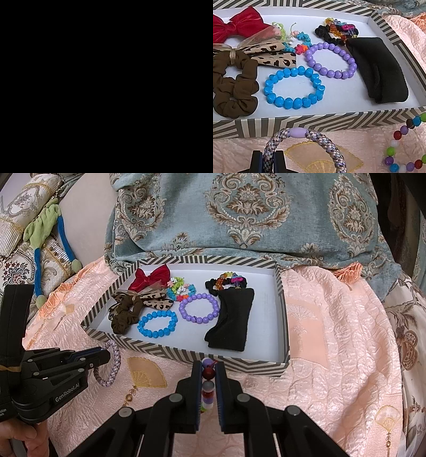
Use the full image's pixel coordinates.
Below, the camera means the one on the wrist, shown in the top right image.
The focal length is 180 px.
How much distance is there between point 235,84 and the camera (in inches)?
6.28

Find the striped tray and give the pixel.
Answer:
(299, 122)

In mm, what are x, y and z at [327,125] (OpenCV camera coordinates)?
(8, 33, 159)

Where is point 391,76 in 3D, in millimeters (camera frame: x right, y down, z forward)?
(91, -14, 215)

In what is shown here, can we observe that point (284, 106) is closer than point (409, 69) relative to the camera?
Yes

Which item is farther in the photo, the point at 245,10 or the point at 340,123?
the point at 245,10

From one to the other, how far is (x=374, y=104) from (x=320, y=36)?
130 millimetres

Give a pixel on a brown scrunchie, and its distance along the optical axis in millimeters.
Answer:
(232, 85), 159 millimeters

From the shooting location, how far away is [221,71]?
0.168 m

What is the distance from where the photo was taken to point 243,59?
186mm

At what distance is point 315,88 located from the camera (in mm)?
207

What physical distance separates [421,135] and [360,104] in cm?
9.5

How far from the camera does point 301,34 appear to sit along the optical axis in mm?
260

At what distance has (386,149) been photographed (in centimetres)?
18.1

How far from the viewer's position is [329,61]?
24.6 cm

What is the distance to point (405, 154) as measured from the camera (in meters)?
0.182

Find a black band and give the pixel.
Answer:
(378, 70)

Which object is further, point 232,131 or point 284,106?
point 284,106

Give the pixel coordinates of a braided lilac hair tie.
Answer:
(331, 150)

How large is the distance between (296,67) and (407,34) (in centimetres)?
31.0

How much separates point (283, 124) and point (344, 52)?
156 millimetres

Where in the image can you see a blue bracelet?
[294,88]

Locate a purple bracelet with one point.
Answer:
(330, 61)
